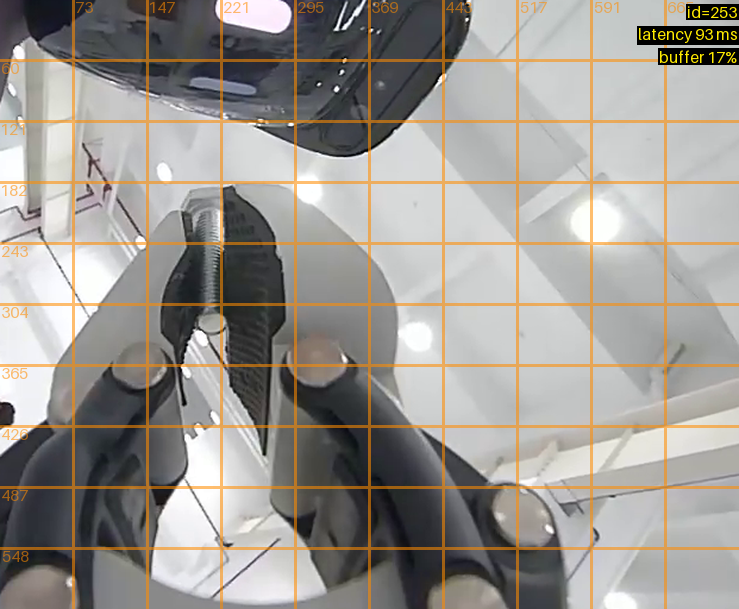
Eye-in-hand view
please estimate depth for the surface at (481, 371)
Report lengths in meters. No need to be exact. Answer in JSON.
{"value_m": 4.2}

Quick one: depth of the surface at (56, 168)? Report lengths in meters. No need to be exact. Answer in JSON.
{"value_m": 5.9}

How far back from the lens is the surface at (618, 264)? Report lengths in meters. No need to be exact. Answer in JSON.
{"value_m": 3.2}

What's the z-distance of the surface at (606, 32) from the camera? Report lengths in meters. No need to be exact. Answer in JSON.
{"value_m": 2.4}

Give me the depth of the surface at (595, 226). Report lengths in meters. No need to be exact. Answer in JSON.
{"value_m": 3.1}

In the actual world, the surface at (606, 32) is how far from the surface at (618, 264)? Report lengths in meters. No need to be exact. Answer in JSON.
{"value_m": 1.2}

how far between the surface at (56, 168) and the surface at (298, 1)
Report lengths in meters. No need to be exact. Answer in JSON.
{"value_m": 6.9}

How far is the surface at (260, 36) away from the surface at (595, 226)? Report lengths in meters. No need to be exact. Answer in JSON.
{"value_m": 3.1}

